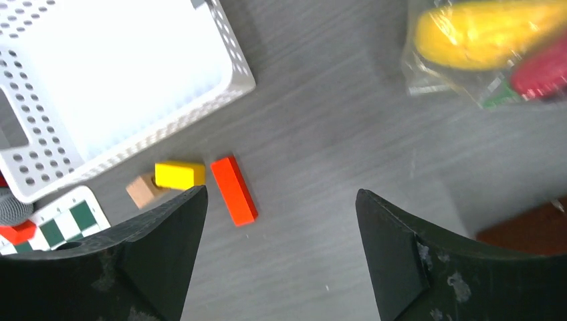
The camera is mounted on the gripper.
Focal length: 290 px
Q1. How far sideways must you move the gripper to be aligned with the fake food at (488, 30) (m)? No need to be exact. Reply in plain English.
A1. To be in line with the fake food at (488, 30), the fingertips should slide 0.14 m right.

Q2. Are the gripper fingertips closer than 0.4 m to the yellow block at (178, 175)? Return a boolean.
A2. true

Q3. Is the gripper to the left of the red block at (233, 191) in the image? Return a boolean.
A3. false

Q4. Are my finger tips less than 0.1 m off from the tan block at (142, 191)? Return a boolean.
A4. false

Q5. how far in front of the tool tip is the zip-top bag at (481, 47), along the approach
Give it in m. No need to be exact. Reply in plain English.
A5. The zip-top bag at (481, 47) lies ahead of the gripper tips, along the gripper axis, by 0.11 m.

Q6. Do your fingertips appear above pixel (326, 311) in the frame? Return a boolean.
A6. True.

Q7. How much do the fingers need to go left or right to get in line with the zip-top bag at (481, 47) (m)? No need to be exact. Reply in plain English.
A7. The left-right offset of the zip-top bag at (481, 47) with respect to the end effector is 0.14 m right.

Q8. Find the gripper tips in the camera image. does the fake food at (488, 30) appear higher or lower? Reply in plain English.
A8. In the camera image, the fake food at (488, 30) appears higher than the gripper tips.

